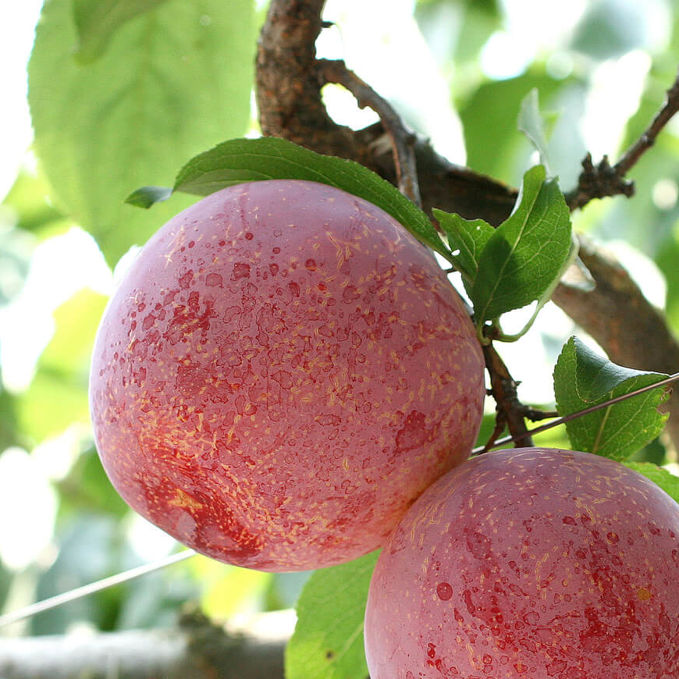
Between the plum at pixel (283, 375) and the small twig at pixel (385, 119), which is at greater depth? The more distant is the small twig.
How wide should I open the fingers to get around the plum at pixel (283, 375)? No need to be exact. Best guess: 0.06 metres.
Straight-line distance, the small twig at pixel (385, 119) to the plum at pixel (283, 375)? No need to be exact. Estimated: 0.07 metres.
